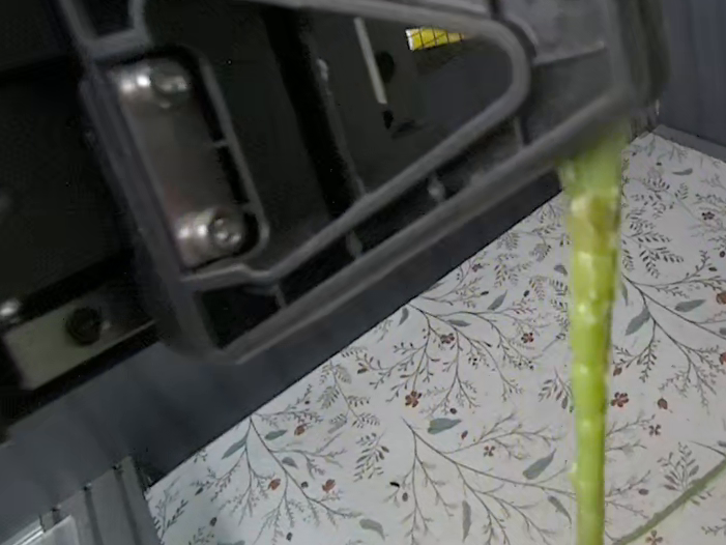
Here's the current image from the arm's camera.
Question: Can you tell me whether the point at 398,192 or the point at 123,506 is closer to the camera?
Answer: the point at 398,192

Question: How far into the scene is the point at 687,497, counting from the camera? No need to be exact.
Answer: 504mm

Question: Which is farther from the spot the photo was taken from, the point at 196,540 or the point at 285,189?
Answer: the point at 196,540

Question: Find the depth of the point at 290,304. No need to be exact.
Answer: 111mm

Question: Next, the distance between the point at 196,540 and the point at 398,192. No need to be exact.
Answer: 664mm

